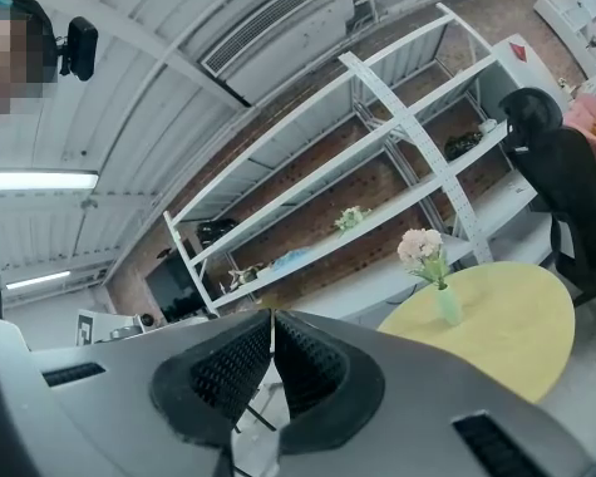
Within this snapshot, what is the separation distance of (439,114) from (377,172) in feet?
2.688

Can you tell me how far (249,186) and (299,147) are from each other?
646 mm

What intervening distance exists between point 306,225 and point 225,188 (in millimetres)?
843

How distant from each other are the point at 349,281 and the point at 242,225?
1040 millimetres

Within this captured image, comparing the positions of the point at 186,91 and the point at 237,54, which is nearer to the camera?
the point at 237,54

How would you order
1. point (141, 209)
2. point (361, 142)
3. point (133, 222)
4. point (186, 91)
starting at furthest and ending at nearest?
1. point (133, 222)
2. point (141, 209)
3. point (186, 91)
4. point (361, 142)

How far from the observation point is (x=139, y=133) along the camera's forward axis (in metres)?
1.394

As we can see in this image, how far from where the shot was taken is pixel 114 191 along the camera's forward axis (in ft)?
5.997

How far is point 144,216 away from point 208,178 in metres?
1.419

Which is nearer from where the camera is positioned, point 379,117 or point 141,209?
point 379,117

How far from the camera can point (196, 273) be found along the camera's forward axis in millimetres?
1572

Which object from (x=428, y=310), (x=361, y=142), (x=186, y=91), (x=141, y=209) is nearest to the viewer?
(x=428, y=310)

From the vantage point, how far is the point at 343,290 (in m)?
1.567

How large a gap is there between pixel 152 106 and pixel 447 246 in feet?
8.731

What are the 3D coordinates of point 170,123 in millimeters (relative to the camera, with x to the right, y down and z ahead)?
(-1361, -1227, 1545)

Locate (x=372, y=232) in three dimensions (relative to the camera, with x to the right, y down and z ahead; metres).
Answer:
(0.673, -0.045, 1.691)

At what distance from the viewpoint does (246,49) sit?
1.067 m

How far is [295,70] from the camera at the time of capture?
1462 mm

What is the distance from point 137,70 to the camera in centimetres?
82.3

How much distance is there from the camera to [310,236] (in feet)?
6.121

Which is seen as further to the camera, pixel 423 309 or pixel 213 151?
pixel 213 151

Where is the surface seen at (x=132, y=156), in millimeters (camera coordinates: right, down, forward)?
(-1890, -920, 1573)

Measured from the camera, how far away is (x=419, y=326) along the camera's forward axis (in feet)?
1.822
